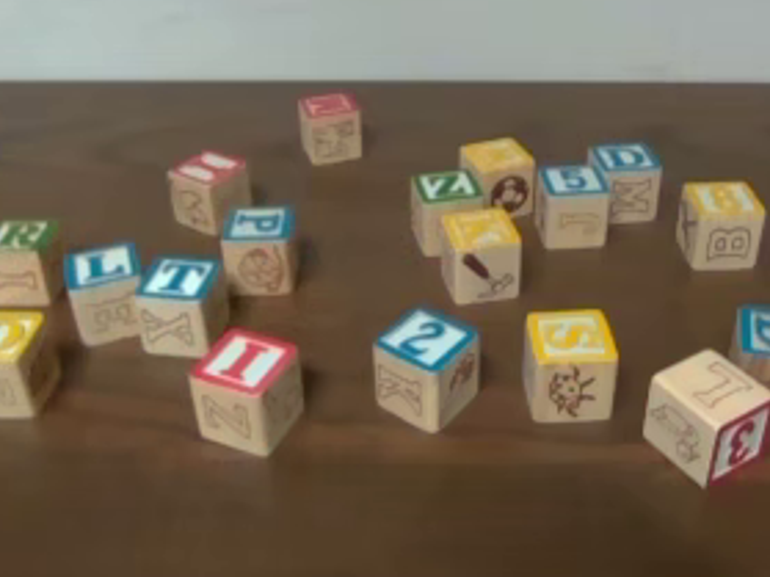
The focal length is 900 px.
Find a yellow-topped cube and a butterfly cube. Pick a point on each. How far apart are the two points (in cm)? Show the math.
Yellow-topped cube: at (569, 340), depth ≈ 32.8 cm
Butterfly cube: at (429, 346), depth ≈ 32.9 cm
Offset across the image ≈ 5.1 cm
Depth offset = 32.9 - 32.8 = 0.1 cm
Distance = √(offset across the image² + depth offset²) = √(5.1² + 0.1²) = 5.1 cm
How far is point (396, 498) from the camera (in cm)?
30.8
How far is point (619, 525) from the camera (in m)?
0.29
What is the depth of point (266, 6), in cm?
60.2
